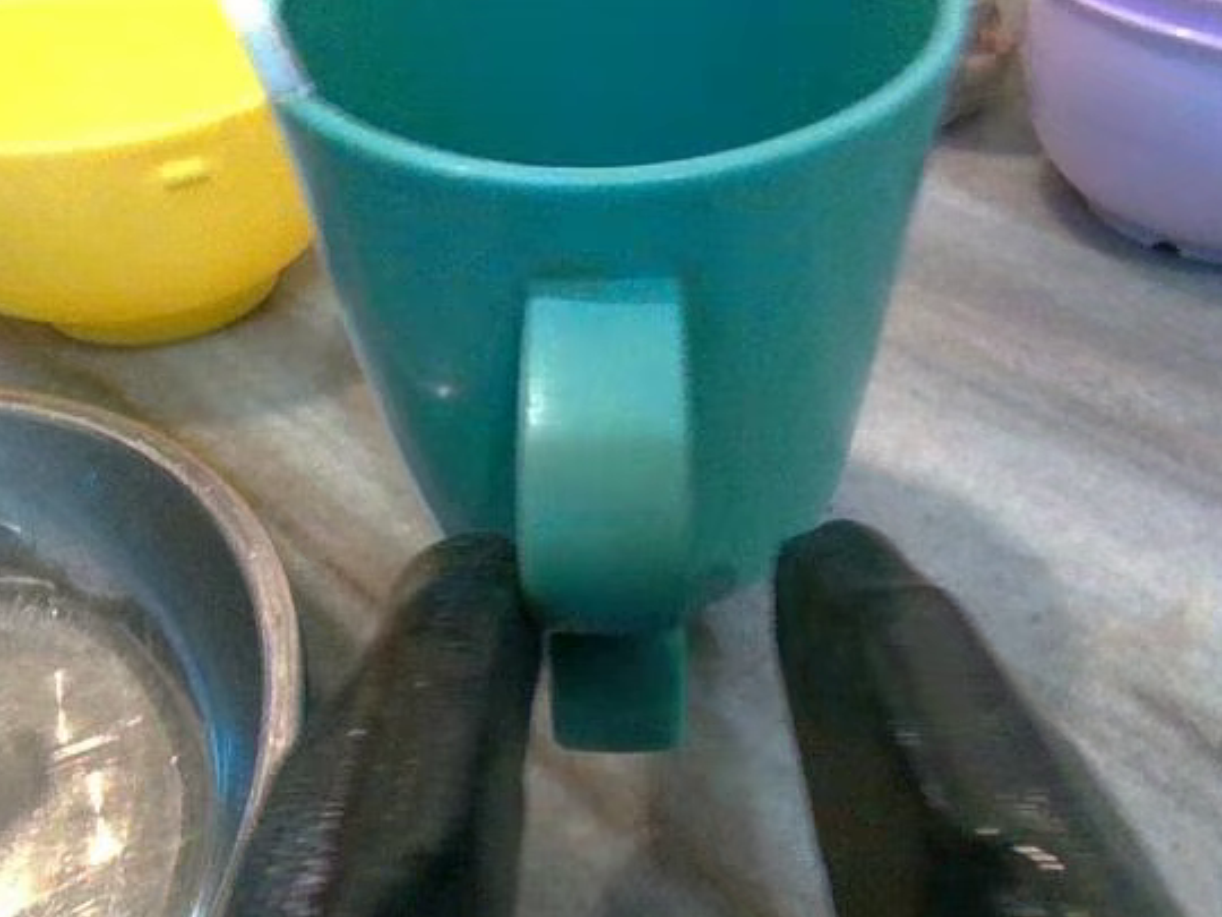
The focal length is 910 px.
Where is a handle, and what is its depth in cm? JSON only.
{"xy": [605, 472], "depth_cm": 8.2}
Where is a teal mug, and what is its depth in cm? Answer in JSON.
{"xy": [612, 216], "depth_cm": 8.6}
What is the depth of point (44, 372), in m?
0.21
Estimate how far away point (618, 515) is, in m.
0.08
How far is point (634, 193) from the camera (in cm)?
8.5
